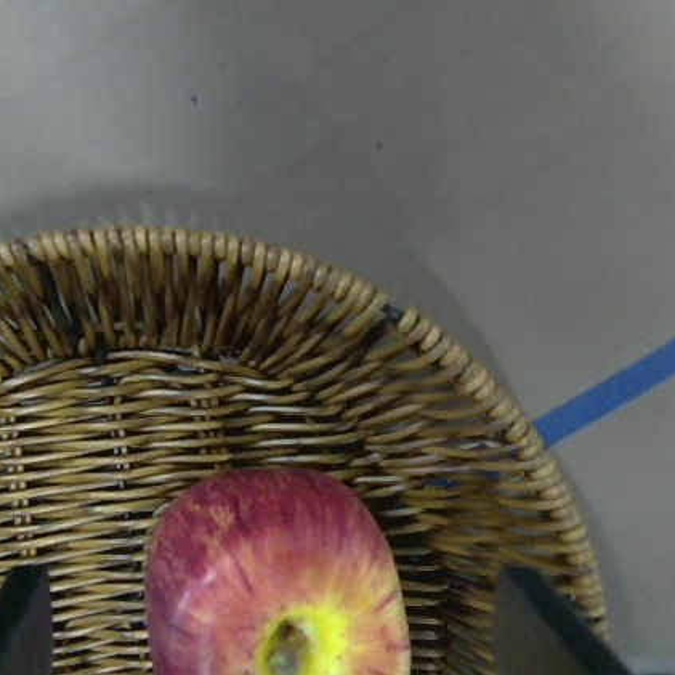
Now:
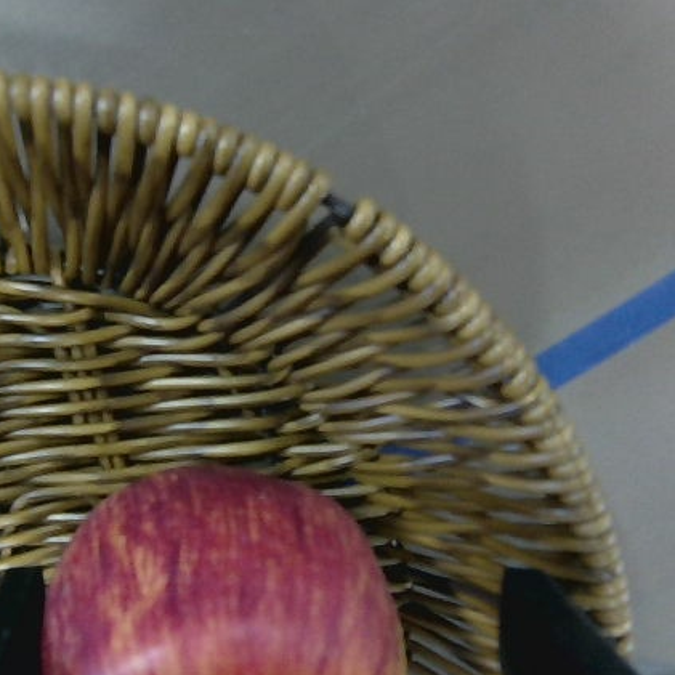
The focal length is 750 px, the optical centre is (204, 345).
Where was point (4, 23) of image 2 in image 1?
[166, 180]
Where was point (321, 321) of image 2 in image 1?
[380, 386]
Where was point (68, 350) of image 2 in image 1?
[199, 401]
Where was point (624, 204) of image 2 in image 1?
[605, 305]
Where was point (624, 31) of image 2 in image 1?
[600, 184]
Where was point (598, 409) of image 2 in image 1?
[593, 457]
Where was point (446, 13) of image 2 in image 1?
[470, 173]
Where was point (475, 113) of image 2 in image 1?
[492, 240]
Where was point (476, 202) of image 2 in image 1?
[494, 302]
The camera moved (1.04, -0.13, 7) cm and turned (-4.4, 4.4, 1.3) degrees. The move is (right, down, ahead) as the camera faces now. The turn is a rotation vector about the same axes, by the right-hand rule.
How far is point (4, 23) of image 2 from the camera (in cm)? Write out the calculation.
Same point in image 1: (166, 180)
Lens distortion: small
Corrected for the turn = (166, 180) rotated by (4.4, -4.4, -1.3) degrees = (102, 119)
Disparity in x = 102 − 4 = 98 px
Pixels from centre = 102 − 204 = -102 px
Depth = (focal length × move right − pixels from centre × move ahead) / disparity = (750 × 1.04 − (-102) × 7) / 98 = (780 − (-714)) / 98 = 1494 / 98 = 15.2 cm
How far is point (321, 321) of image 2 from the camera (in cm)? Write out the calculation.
Same point in image 1: (380, 386)
Lens distortion: small
Corrected for the turn = (380, 386) rotated by (4.4, -4.4, -1.3) degrees = (320, 325)
Disparity in y = 325 − 321 = 4 px, too small to triangulate
Estimated depth ≈ 15.7 cm
